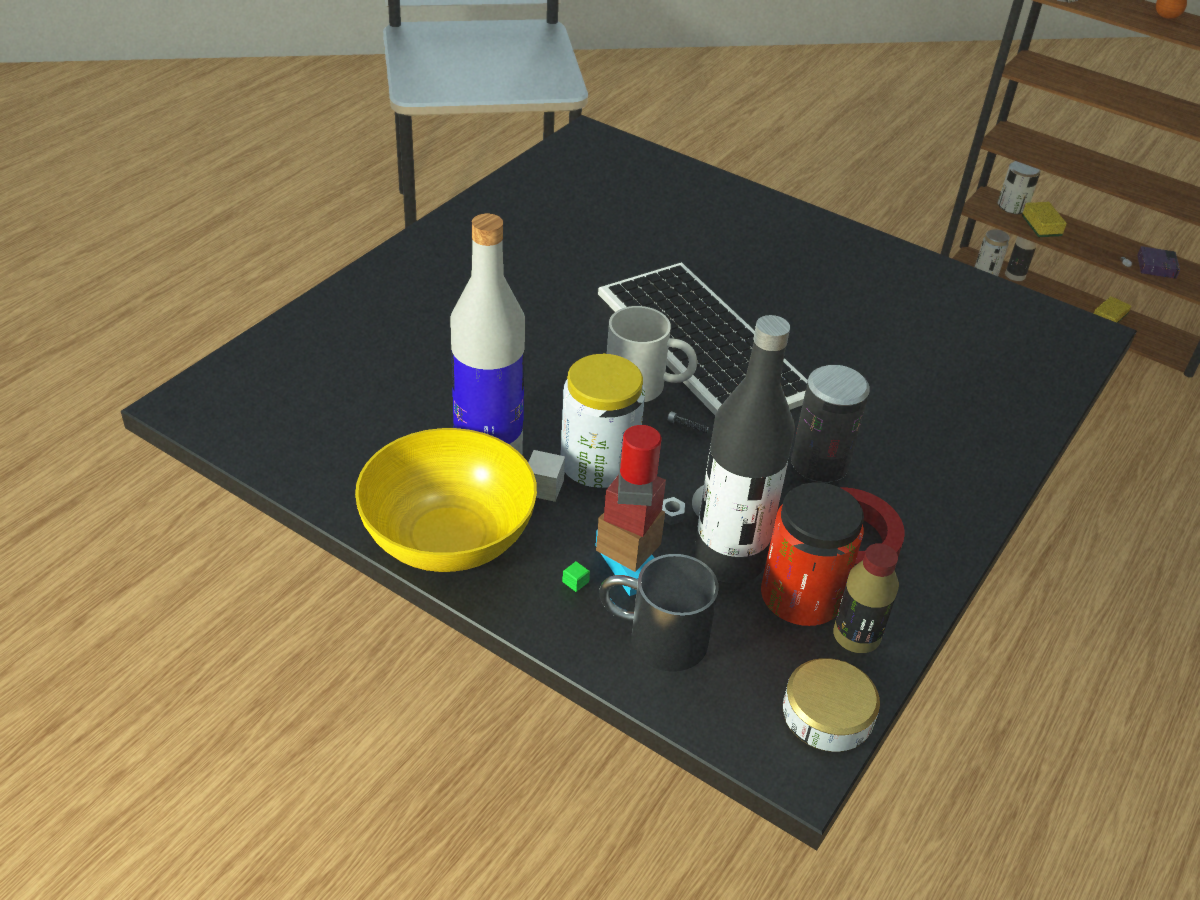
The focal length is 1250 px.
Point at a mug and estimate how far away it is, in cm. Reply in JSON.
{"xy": [672, 592], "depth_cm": 122.6}
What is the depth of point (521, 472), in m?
1.305
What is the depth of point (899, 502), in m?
1.382
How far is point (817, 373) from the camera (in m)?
1.345
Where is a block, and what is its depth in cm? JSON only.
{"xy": [576, 576], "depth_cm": 125.0}
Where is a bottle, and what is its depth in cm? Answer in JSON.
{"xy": [488, 343], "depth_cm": 125.2}
